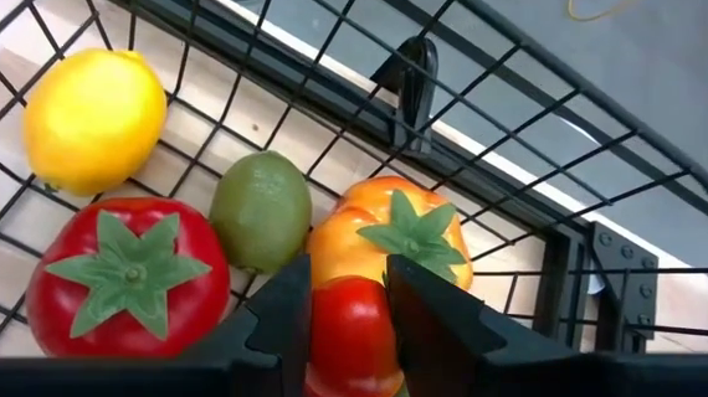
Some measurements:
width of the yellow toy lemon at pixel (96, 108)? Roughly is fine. Probably around 64 mm.
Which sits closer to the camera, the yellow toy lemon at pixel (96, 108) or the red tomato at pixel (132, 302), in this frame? It's the red tomato.
